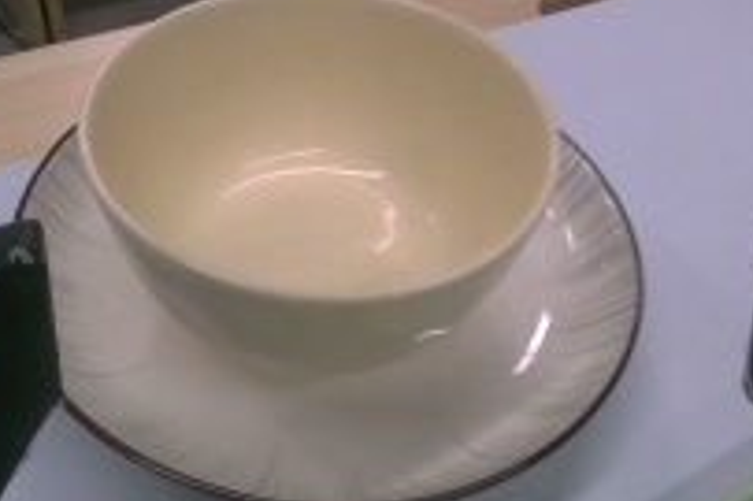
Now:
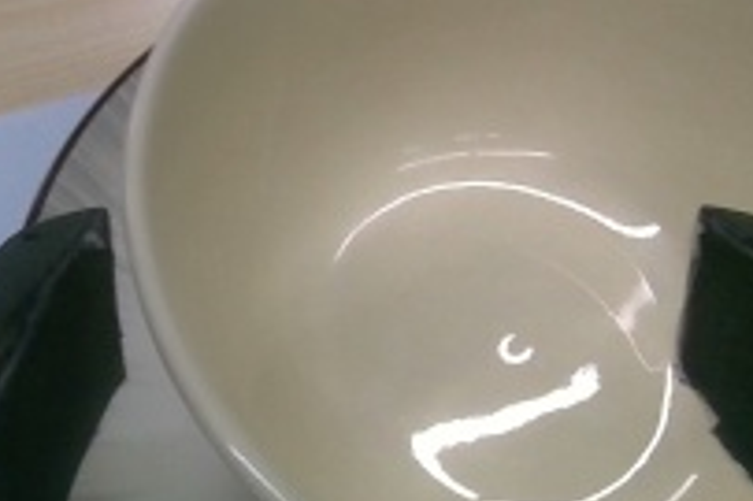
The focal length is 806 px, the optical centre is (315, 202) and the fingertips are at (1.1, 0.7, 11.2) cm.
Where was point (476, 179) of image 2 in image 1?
[289, 163]
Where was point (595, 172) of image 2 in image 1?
[362, 155]
